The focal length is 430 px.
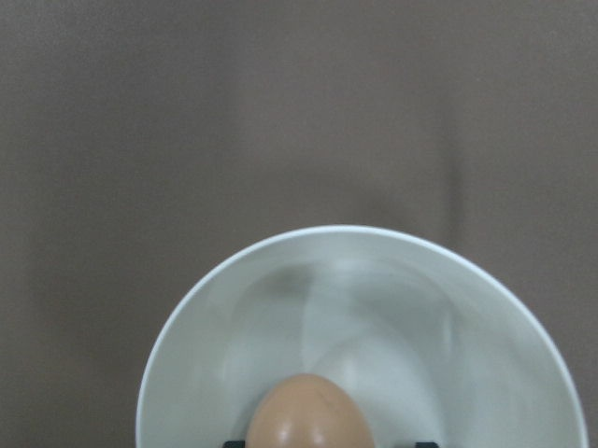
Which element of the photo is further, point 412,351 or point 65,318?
point 65,318

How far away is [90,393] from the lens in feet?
0.586

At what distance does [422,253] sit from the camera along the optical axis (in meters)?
0.127

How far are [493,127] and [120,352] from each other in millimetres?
169

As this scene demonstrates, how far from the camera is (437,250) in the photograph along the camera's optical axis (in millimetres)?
120

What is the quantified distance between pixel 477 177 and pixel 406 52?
0.174 ft

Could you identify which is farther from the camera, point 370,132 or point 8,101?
point 8,101

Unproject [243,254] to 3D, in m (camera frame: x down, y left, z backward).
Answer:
(0.008, 0.015, -0.118)

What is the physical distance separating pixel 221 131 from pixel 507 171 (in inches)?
4.24

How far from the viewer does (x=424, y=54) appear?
0.160m

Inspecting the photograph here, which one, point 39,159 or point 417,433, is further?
point 39,159

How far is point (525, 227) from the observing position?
155 mm

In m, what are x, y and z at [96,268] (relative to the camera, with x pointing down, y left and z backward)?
(0.017, 0.083, -0.178)

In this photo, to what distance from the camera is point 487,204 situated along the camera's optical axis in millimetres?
157

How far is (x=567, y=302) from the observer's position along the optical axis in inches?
6.01

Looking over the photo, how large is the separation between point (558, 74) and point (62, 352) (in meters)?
0.220

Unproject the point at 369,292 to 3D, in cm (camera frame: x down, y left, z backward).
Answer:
(2.4, -2.6, -16.0)

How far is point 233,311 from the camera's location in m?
0.156

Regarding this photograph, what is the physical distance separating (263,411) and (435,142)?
0.114 meters

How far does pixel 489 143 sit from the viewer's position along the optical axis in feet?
0.514

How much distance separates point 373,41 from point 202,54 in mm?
67
